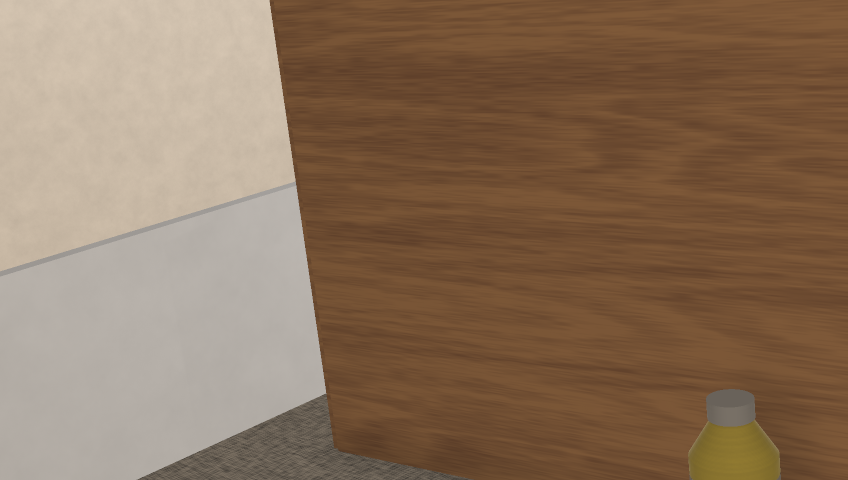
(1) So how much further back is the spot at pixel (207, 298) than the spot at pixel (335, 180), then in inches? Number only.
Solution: 17.2
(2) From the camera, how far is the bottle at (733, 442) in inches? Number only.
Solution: 32.2
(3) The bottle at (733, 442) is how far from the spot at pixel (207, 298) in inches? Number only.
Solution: 31.5
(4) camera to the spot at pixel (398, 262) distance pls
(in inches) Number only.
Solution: 40.6
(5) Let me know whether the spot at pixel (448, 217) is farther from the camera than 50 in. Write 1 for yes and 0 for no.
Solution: 0
